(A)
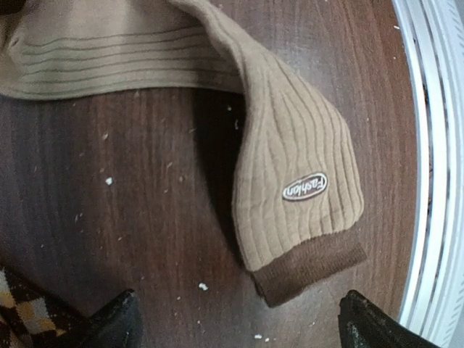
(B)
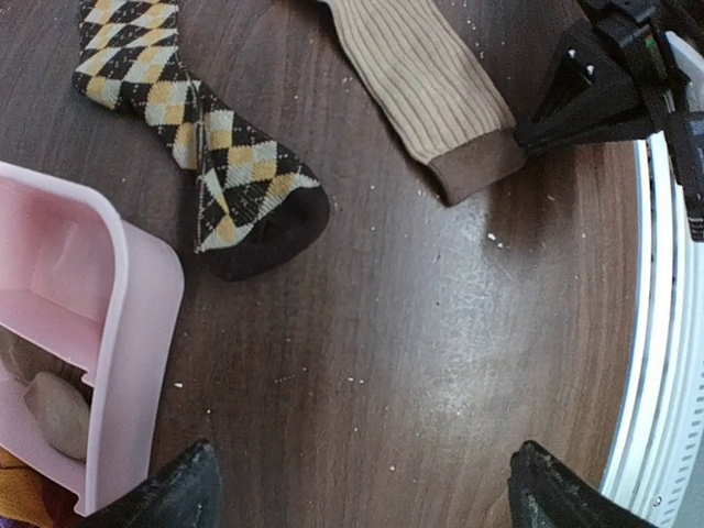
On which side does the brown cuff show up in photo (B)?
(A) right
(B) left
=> (A)
